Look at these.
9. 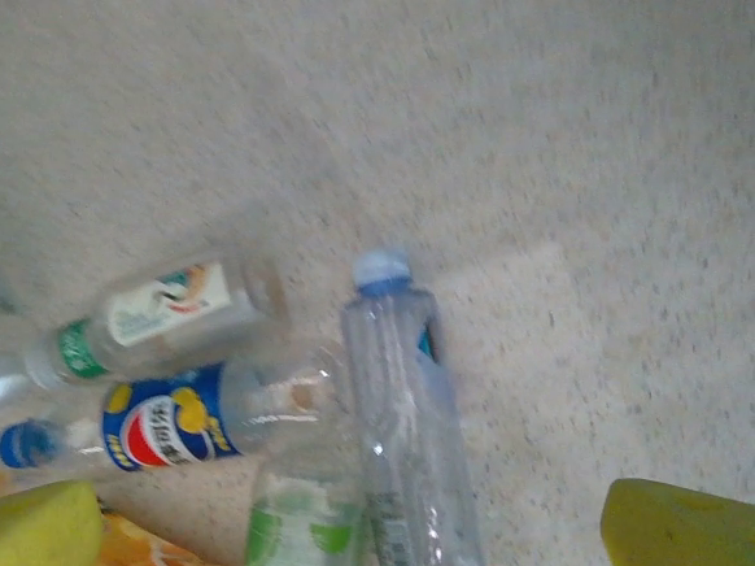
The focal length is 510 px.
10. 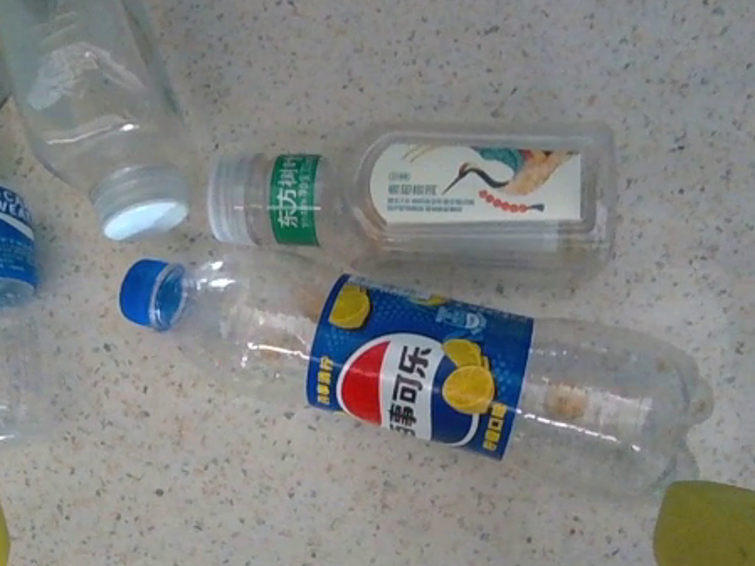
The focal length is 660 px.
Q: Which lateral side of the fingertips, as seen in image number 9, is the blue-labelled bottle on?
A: Left.
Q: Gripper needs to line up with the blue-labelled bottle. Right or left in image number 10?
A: Right.
